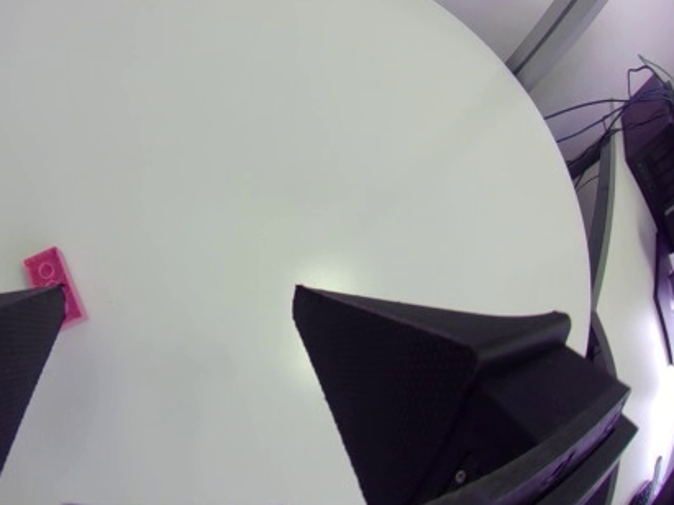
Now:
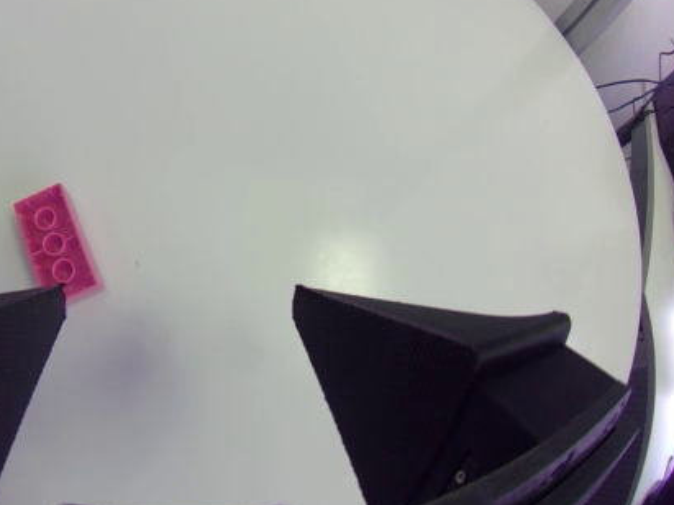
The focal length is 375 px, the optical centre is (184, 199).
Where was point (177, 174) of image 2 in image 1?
[139, 238]
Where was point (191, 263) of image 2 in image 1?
[147, 301]
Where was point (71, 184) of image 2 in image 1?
[64, 244]
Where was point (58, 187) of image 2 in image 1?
[54, 249]
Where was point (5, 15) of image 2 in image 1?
[7, 100]
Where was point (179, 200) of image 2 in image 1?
[140, 257]
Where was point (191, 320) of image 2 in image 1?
[147, 341]
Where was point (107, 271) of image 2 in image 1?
[90, 307]
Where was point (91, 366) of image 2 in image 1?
[79, 373]
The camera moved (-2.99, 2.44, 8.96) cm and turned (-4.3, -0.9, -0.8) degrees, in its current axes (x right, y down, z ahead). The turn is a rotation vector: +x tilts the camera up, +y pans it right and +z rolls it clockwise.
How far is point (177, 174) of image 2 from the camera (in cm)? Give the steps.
Match in image 1: (139, 238)
Lens distortion: small
With the camera's turn undone = (139, 238) rotated by (4.3, 0.9, 0.8) degrees = (145, 209)
Shift in y = 209 - 174 = 35 px
Pixels from centre = 209 - 199 = 10 px
Depth = (focal length * move down - pixels from centre * move ahead) / shift = (375 * 2.44 - 10 * 8.96) / 35 = (915 - 89.6) / 35 = 825.4 / 35 = 23.6 cm
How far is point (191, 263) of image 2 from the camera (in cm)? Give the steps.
Match in image 1: (147, 301)
Lens distortion: small
With the camera's turn undone = (147, 301) rotated by (4.3, 0.9, 0.8) degrees = (152, 271)
Shift in x = 152 - 191 = -39 px
Pixels from centre = 152 - 184 = -32 px
Depth = (focal length * move right - pixels from centre * move ahead) / shift = (375 * (-2.99) - (-32) * 8.96) / (-39) = (-1121.25 - (-286.72)) / (-39) = -834.53 / (-39) = 21.4 cm
